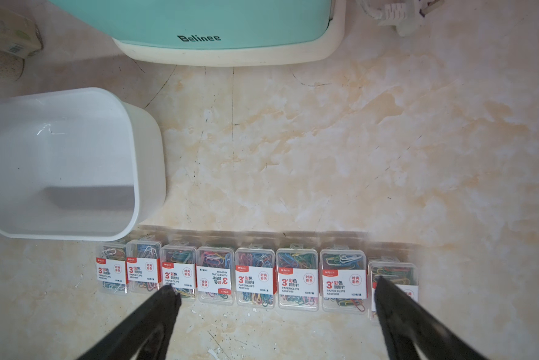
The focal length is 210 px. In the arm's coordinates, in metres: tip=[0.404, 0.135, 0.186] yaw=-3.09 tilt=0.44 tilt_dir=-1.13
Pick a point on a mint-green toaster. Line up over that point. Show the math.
Mint-green toaster: pixel (211, 19)
Where the gripper would land: (301, 212)
Offset right in the picture ≈ -0.074 m
Offset up in the picture ≈ 0.174 m
Picture right, in the arm's axes = (cos(yaw), sin(yaw)) = (cos(-3.09), sin(-3.09)) = (-0.999, -0.052)
Picture up, in the arm's axes = (-sin(yaw), cos(yaw)) = (0.052, -0.999)
Move = offset right · picture right + offset up · picture up = -0.074 · (-0.999, -0.052) + 0.174 · (0.052, -0.999) = (0.083, -0.170) m
New position = tip + move = (0.404, 0.135) + (0.083, -0.170) = (0.487, -0.035) m
Length of the move = √(0.083² + (-0.170)²) = 0.189 m
Lined up to begin with (within 0.02 m)? 0.189 ≥ 0.02, so no
